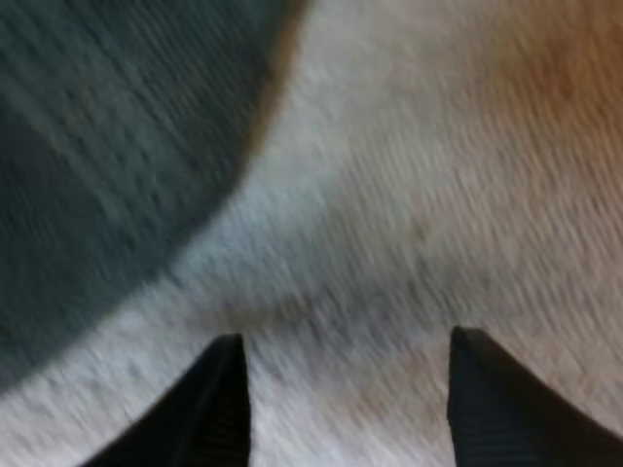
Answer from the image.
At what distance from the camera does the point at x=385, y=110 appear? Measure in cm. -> I'd estimate 14.7 centimeters.
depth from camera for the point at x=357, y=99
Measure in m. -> 0.148 meters or so.
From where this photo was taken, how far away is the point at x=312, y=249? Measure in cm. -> Close to 15.3 centimeters.
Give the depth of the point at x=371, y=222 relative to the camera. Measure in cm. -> That's 14.9 centimeters.
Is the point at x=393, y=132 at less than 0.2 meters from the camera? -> Yes.
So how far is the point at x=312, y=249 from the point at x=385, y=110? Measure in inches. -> Best guess: 1.6 inches.
